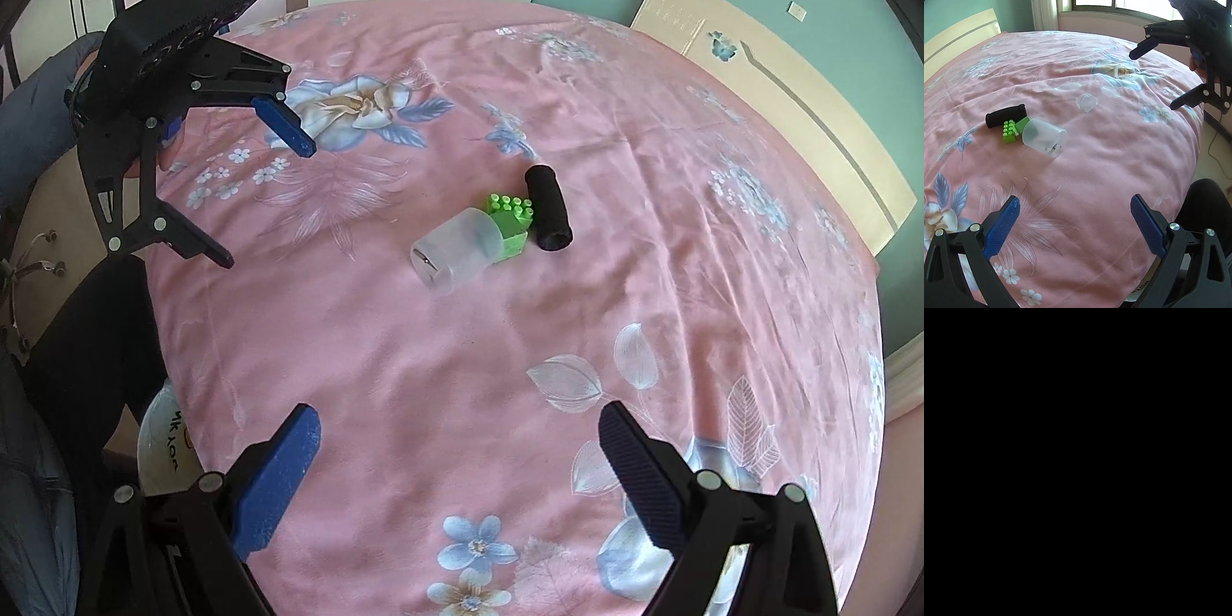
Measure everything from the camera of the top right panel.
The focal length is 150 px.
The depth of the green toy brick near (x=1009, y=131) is 246 millimetres.
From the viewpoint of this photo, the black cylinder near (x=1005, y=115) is 252 millimetres away.
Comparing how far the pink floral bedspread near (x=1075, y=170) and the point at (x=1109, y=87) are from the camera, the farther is the point at (x=1109, y=87).
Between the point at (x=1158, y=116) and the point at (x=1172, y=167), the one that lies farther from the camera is the point at (x=1158, y=116).
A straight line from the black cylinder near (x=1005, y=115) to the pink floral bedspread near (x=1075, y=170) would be 174 millimetres long.
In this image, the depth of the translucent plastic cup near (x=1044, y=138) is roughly 208 millimetres.
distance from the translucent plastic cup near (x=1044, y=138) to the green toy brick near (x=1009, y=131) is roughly 89 millimetres
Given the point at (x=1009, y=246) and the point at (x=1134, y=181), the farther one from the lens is the point at (x=1134, y=181).
